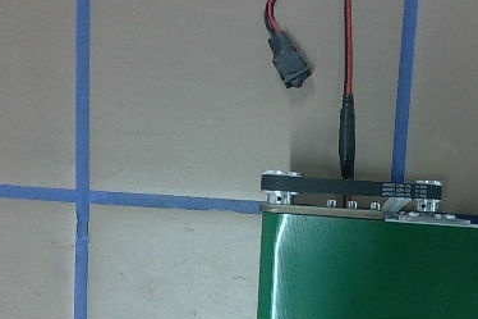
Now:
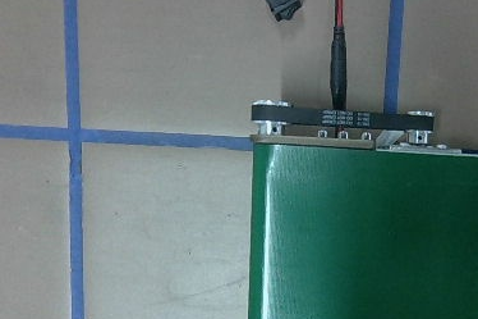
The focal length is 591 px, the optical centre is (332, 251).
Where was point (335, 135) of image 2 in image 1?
[343, 204]
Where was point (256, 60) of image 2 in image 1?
[265, 126]
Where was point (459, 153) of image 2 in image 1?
[468, 223]
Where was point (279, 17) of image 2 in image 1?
[289, 85]
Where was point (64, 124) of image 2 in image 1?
[72, 186]
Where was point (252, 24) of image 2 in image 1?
[262, 91]
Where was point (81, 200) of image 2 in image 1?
[86, 261]
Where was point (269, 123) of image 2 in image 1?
[278, 193]
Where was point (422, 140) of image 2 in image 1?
[430, 208]
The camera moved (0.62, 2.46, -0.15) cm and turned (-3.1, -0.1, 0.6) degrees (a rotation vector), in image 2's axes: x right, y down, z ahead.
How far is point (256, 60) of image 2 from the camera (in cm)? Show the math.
In image 1: (265, 126)
Lens distortion: small
With the camera's turn undone = (265, 126) rotated by (3.1, 0.1, -0.6) degrees = (264, 93)
Disparity in y = 93 − 60 = 33 px
Pixels from centre = 93 − 251 = -158 px
Depth = (focal length × move down − pixels from centre × move ahead) ÷ disparity = (591 × 2.46 − (-158) × (-0.15)) ÷ 33 = (1453.86 − 23.7) ÷ 33 = 1430.16 ÷ 33 = 43.3 cm
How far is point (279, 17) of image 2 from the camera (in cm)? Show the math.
In image 1: (289, 85)
Lens distortion: small
With the camera's turn undone = (289, 85) rotated by (3.1, 0.1, -0.6) degrees = (287, 50)
Disparity in y = 50 − 17 = 33 px
Pixels from centre = 50 − 251 = -201 px
Depth = (focal length × move down − pixels from centre × move ahead) ÷ disparity = (591 × 2.46 − (-201) × (-0.15)) ÷ 33 = (1453.86 − 30.15) ÷ 33 = 1423.71 ÷ 33 = 43.1 cm
